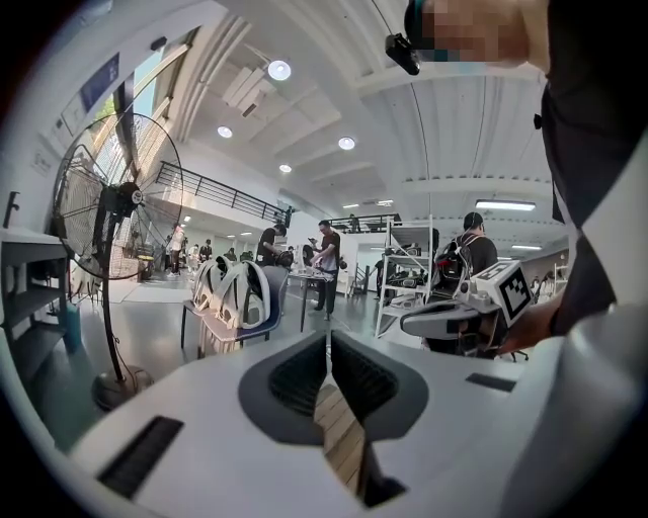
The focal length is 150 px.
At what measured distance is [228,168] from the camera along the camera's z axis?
458.6 centimetres

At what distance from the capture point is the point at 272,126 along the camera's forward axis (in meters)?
4.013

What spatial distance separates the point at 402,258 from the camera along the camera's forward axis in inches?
75.30

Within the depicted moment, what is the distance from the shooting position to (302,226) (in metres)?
6.426

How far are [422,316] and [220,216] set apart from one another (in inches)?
245.98

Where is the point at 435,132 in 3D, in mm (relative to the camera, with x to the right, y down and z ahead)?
(1297, -1473, 1274)

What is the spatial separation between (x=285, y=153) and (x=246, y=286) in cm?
635.9

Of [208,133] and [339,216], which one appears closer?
[208,133]

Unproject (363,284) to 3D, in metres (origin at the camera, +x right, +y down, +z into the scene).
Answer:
(1.366, 1.104, 5.483)

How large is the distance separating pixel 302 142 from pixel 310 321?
5.743 meters

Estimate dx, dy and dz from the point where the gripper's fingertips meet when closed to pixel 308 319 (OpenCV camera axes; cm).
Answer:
(-30.8, 97.1, 219.0)

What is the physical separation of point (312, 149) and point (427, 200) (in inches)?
178.78

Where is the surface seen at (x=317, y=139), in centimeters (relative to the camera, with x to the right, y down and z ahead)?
(-34.0, -405.5, 453.4)

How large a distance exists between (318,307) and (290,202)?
586.9 cm

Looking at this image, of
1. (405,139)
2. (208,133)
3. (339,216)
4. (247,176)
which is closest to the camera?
(405,139)

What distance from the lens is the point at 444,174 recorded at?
194.1cm

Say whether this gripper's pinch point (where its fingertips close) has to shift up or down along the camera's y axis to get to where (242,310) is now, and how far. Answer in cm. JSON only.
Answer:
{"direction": "down", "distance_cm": 25.1}

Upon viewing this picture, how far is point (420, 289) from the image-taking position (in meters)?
1.690

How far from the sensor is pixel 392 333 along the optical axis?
7.286 feet

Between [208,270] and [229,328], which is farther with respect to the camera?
[208,270]

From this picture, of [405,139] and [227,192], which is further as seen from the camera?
[227,192]

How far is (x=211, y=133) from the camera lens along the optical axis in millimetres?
3487

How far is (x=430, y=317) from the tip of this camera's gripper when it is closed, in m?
0.150

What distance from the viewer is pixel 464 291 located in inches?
7.60

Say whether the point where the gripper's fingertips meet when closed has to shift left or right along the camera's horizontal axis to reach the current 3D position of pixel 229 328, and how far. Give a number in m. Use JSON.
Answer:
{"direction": "left", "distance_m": 0.574}

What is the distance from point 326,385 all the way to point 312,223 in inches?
228.61

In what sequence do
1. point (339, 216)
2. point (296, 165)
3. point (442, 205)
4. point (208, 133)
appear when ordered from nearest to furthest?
point (442, 205), point (208, 133), point (296, 165), point (339, 216)
